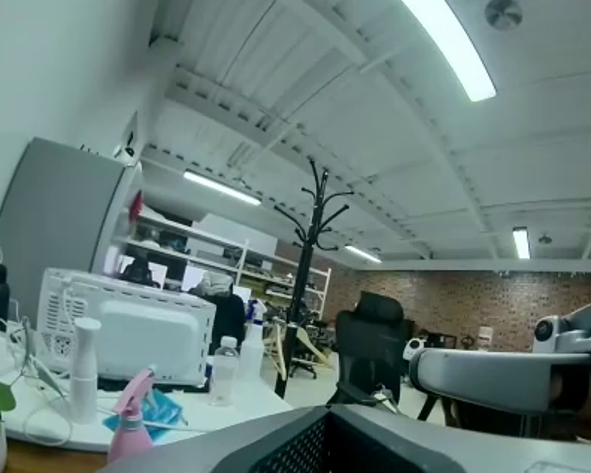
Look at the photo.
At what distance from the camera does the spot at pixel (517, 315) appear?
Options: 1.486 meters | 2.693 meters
2.693 meters
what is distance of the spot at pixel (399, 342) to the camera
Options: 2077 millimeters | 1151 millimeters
1151 millimeters
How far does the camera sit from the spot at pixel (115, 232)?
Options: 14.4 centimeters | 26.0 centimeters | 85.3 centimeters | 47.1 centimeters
85.3 centimeters
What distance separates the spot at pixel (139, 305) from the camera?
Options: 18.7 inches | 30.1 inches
18.7 inches
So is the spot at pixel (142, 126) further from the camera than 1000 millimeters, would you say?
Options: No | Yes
Yes
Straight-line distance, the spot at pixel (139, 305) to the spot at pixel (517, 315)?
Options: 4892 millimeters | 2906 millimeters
4892 millimeters
